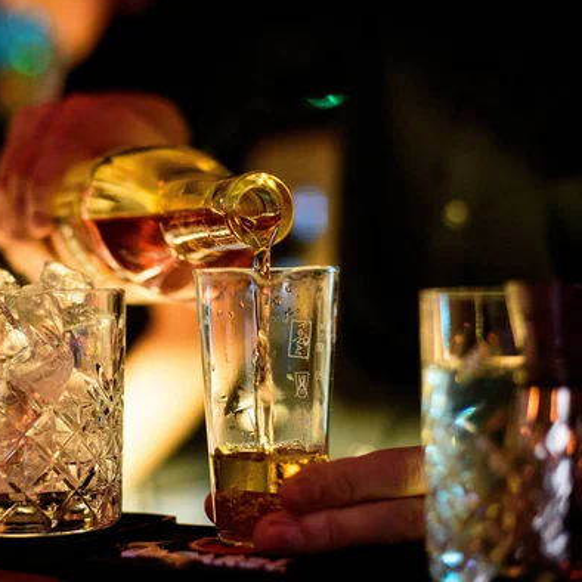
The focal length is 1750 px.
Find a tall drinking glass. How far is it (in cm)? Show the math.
Position in the image: (263, 384)
Endpoints: (245, 544), (275, 269)
Span in pixels = √((275 - 245)² + (544 - 269)²) = 277 px
Real span ≈ 11.3 cm
Distance = focal length × real span / span in pixels = 1750 × 11.3 / 277 = 71.4 cm
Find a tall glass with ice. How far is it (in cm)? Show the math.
Position in the image: (24, 402)
Endpoints: (24, 535), (48, 263)
Span in pixels = √((48 - 24)² + (535 - 263)²) = 273 px
Real span ≈ 11.4 cm
Distance = focal length × real span / span in pixels = 1750 × 11.4 / 273 = 73.1 cm
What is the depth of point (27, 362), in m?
0.723
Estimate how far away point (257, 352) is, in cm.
71.4
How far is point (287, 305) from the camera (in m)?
0.712
